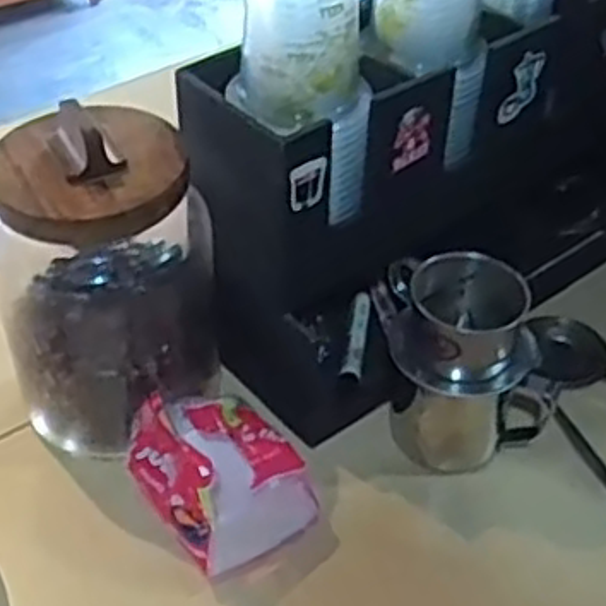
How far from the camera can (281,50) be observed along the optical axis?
22.89 inches

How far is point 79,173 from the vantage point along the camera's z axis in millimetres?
579

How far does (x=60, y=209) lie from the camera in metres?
0.566

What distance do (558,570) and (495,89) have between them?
12.69 inches

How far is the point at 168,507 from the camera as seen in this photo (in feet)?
2.075

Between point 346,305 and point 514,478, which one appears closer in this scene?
point 514,478

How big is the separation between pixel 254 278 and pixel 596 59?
0.318 metres

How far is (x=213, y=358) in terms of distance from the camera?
0.719 m

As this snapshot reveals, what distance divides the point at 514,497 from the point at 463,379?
0.312 ft

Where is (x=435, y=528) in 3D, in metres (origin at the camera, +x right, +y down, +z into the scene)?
(0.088, 0.150, 0.666)

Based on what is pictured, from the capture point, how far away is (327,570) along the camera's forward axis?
25.01 inches

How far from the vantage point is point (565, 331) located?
78.2 centimetres

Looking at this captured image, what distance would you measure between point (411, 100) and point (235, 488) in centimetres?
27.4

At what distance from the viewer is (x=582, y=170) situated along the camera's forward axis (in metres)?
0.931

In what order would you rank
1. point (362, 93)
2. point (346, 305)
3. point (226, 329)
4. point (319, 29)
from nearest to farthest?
point (319, 29), point (362, 93), point (226, 329), point (346, 305)

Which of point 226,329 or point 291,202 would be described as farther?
point 226,329

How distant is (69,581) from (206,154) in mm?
290

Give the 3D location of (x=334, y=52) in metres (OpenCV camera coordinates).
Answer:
(0.018, -0.146, 0.576)

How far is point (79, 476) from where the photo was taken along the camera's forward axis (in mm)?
685

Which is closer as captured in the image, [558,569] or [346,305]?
[558,569]

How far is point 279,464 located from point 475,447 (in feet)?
0.517

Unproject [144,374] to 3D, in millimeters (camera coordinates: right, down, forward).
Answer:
(-105, 47, 645)

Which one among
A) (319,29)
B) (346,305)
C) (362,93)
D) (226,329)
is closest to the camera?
(319,29)
